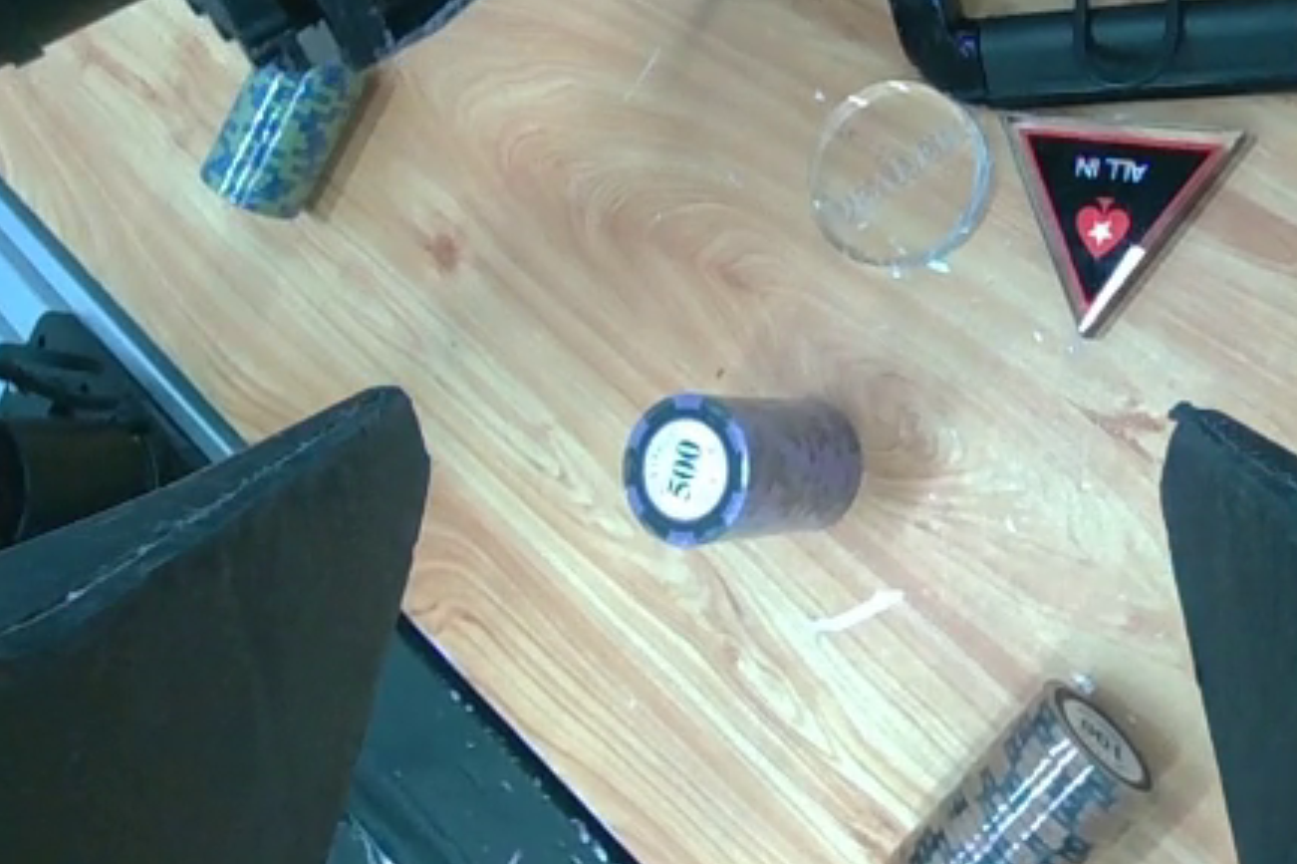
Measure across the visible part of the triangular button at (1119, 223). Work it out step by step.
Real size ≈ 5.3 cm
Edge pixels: (1112, 314), (1127, 126)
Apparent size = √((1127 - 1112)² + (314 - 126)²) = 189 px
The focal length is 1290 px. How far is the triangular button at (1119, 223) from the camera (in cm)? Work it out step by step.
Depth = focal length · real size / apparent size = 1290 · 5.3 / 189 = 36.2 cm
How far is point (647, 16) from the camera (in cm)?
45.0
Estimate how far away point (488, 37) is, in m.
0.482
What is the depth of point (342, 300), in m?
0.498
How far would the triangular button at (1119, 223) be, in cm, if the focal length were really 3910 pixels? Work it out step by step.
Depth = focal length · real size / apparent size = 3910 · 5.3 / 189 = 109.6 cm
